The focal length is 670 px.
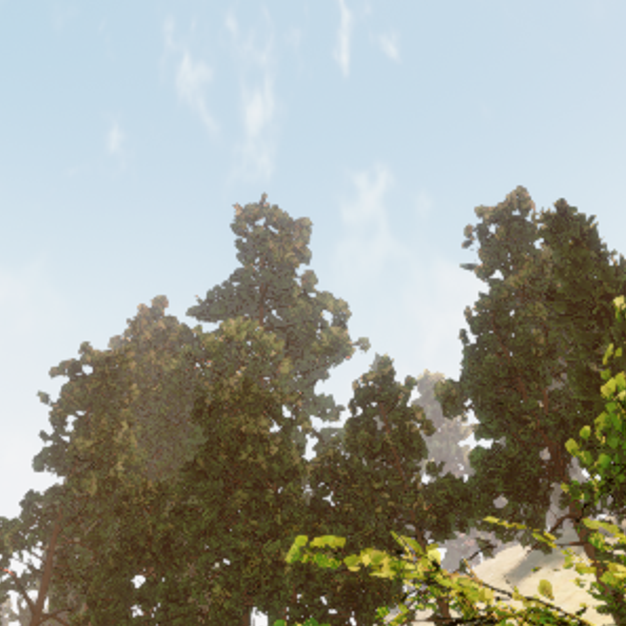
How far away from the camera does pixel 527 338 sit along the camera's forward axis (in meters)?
47.2

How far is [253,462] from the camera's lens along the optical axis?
46127 mm

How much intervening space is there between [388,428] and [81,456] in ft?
76.8

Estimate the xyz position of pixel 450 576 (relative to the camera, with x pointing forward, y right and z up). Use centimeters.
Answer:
(1153, 222, -410)

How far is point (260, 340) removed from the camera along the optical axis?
2519 inches

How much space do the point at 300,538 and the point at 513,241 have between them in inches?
2242

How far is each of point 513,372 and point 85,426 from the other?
3214 cm

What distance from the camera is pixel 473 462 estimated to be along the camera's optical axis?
135 feet

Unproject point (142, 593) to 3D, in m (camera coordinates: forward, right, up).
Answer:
(44.71, -10.10, -16.39)

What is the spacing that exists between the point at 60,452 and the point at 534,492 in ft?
113

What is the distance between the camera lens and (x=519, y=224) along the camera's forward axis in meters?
58.1

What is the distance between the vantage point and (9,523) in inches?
2008

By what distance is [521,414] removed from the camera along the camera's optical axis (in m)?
41.9

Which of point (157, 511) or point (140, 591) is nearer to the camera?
point (140, 591)

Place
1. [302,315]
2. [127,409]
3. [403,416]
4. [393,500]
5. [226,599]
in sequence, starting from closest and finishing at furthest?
[226,599] < [393,500] < [403,416] < [127,409] < [302,315]

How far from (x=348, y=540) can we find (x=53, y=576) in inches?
982

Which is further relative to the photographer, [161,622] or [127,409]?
[127,409]

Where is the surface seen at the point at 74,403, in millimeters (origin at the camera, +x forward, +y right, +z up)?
(55279, -18283, -6591)

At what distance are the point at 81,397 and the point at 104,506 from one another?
8.27m

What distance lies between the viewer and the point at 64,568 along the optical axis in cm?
5269

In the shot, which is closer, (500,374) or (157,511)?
(500,374)

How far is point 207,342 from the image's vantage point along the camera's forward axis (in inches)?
2358

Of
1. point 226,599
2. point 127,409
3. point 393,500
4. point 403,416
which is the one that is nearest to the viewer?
point 226,599
